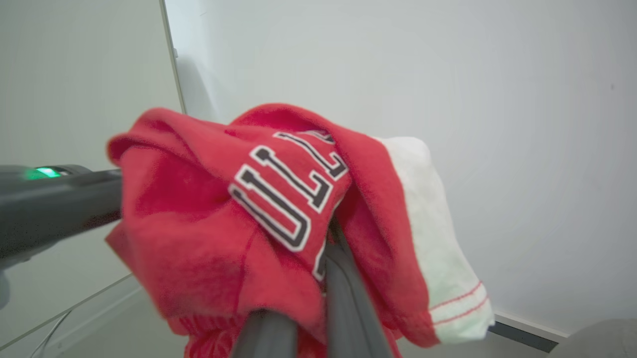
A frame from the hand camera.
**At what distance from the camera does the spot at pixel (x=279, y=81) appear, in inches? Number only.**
28.8

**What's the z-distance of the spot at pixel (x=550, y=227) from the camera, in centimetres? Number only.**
46.7

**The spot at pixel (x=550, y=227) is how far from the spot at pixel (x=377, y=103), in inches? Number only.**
17.7

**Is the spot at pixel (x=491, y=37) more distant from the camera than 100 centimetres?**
no

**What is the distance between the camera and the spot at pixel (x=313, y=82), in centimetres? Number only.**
66.4

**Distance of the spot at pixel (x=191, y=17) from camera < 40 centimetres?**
no

